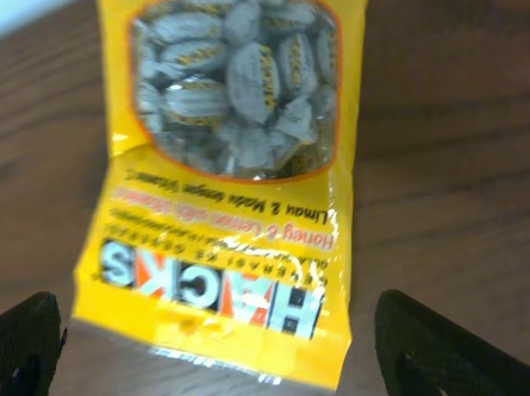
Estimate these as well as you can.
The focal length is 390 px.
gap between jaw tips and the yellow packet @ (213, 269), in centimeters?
5.3

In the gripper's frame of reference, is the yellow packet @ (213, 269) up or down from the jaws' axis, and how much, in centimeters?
down by 2.1

